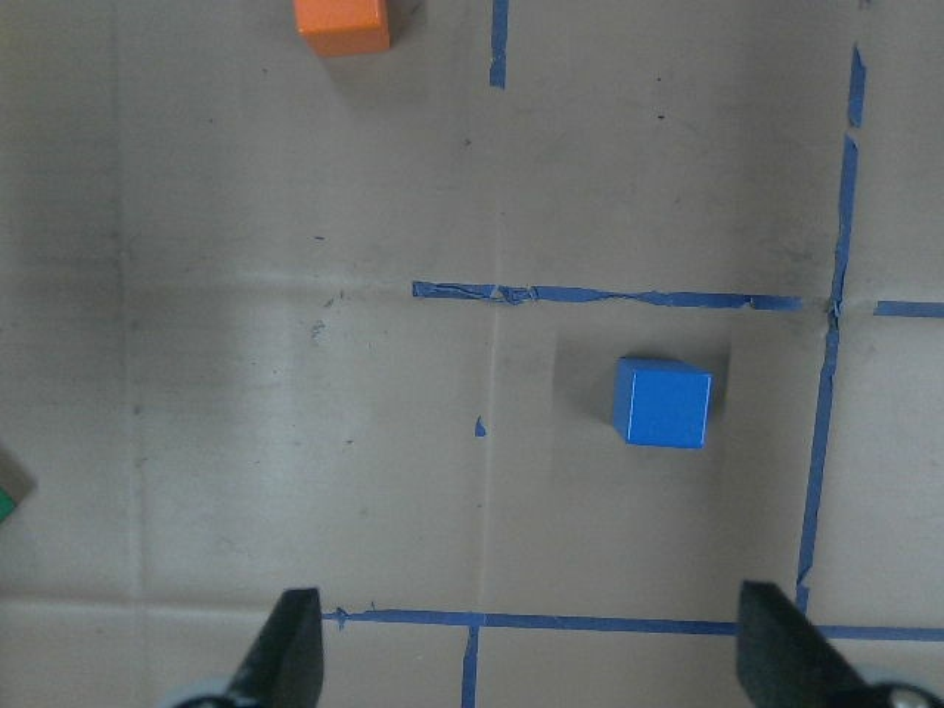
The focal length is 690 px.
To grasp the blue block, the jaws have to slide right.
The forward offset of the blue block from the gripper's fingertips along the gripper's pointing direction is 26.9 cm.
